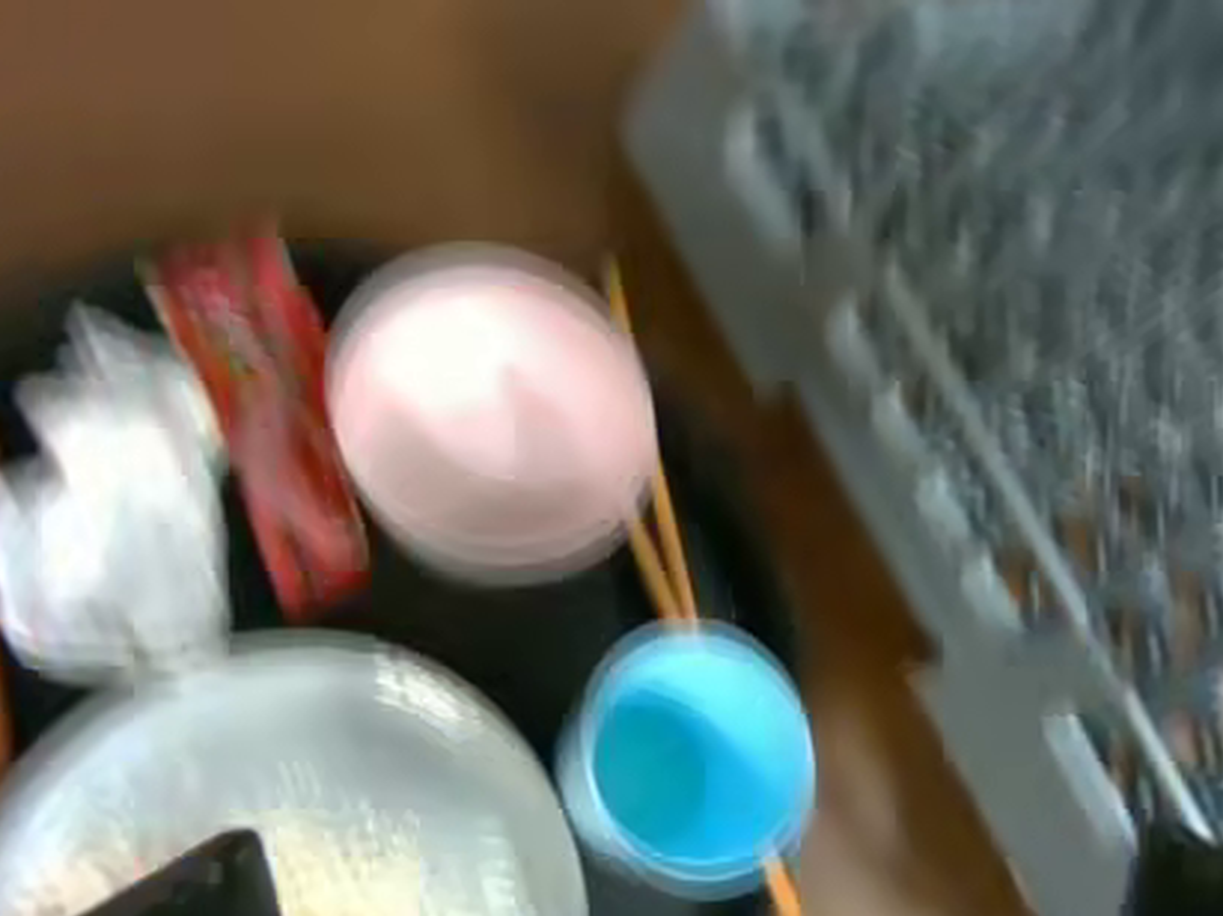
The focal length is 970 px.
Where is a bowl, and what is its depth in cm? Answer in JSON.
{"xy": [492, 402], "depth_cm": 41.1}
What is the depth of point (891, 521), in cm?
43.5
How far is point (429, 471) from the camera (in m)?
0.387
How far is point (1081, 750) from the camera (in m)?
0.388
